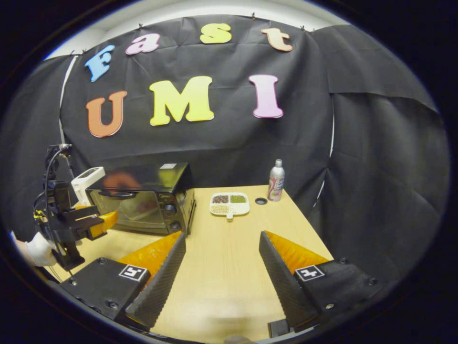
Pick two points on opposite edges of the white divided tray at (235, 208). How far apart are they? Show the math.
Physical size ≈ 15.9 cm
Edges: (210, 205), (249, 205)
Size in the image = 249 - 210 = 39 px
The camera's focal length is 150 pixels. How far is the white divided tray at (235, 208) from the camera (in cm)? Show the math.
Distance from the camera = focal length * physical size / size in the image = 150 * 15.9 / 39 = 61.2 cm
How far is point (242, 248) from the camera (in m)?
0.397
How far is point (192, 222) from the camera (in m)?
0.528
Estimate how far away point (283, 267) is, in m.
0.079
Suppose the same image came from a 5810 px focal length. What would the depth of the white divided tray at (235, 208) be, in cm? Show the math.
Distance from the camera = focal length * physical size / size in the image = 5810 * 15.9 / 39 = 2368.7 cm
